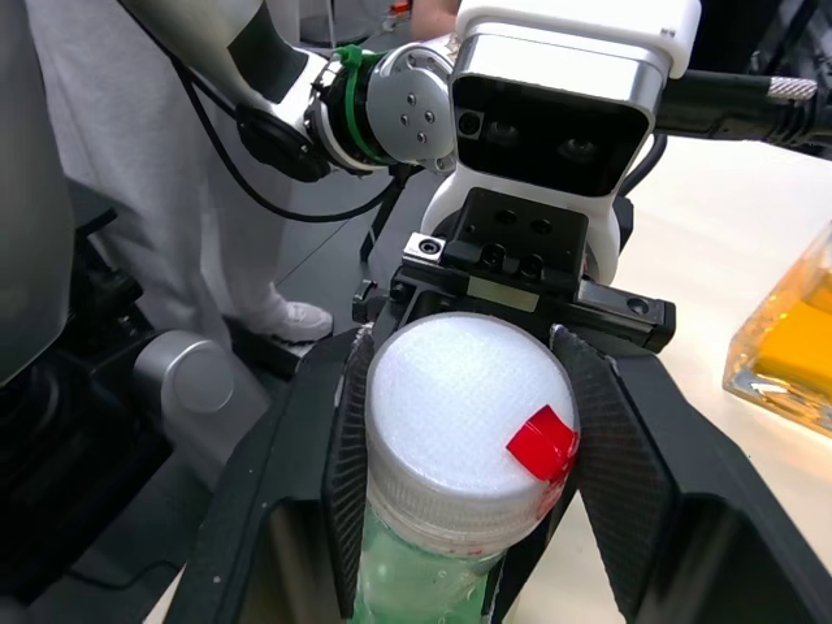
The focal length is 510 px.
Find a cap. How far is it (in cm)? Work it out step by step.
Location: (460, 382)
Opposite edges: (472, 315), (472, 554)
Size in the image = 554 - 315 = 239 px
True size ~ 4.2 cm
Depth = focal length * true size / size in the image = 510 * 4.2 / 239 = 9.0 cm
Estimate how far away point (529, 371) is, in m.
0.09
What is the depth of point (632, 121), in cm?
9.2
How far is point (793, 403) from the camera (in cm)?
31.2
